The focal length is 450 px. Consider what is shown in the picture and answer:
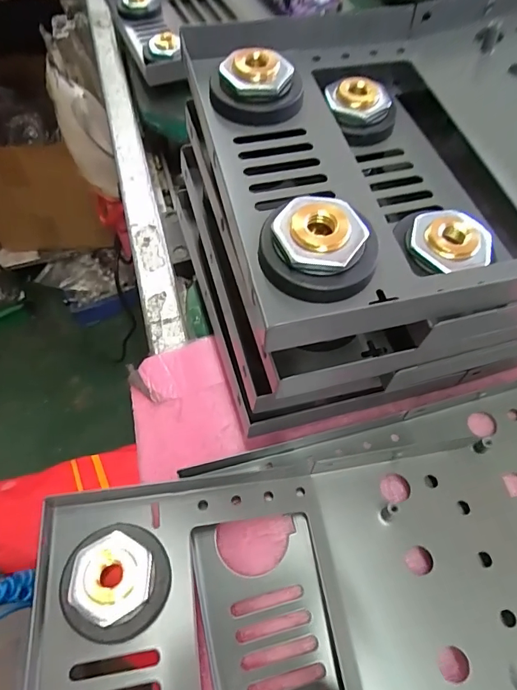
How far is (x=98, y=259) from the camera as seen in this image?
115.0 cm

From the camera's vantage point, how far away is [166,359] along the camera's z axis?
241 mm

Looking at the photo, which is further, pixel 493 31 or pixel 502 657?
pixel 493 31

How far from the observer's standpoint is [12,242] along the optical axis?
3.667 ft

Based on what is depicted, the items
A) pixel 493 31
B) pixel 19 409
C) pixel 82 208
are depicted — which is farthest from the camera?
pixel 19 409

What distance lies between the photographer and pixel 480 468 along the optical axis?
0.200m

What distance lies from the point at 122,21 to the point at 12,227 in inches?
33.26

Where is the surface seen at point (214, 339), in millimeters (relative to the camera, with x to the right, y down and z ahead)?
(-24, -3, 242)

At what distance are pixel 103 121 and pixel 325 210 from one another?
0.459 metres

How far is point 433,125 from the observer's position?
0.783ft

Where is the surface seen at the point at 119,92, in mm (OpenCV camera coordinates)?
(-113, -205, 364)

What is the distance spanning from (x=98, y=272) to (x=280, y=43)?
1.026m

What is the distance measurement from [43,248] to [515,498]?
1188mm

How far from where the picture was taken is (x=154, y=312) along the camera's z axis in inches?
10.36

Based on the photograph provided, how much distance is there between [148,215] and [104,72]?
7.23 inches

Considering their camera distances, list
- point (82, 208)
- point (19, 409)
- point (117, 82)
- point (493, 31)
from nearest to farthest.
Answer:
point (493, 31), point (117, 82), point (82, 208), point (19, 409)

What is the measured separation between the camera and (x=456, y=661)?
6.30 inches

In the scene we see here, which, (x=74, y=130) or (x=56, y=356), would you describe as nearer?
(x=74, y=130)

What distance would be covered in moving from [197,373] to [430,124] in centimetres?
18.2

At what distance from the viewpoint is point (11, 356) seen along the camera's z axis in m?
1.164

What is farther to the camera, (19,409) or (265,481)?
(19,409)

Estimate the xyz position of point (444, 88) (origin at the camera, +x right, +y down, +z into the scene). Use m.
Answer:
(0.092, -0.126, 0.220)

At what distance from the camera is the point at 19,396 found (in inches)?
45.90
